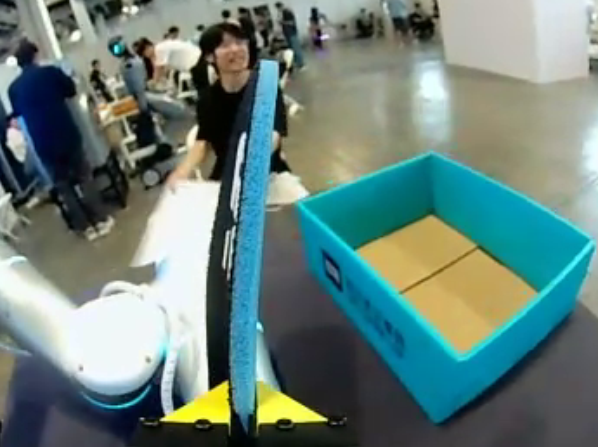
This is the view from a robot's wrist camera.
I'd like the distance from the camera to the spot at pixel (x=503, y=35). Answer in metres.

About 4.364 m.

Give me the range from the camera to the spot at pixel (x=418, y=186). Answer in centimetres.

Estimated at 68.0 cm.

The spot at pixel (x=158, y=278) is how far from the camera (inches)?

About 14.1 in.

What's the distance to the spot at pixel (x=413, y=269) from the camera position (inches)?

23.9 in, roughly.

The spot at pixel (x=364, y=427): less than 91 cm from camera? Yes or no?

yes

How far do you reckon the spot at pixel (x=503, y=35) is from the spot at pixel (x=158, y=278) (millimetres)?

Just about 5960 mm.

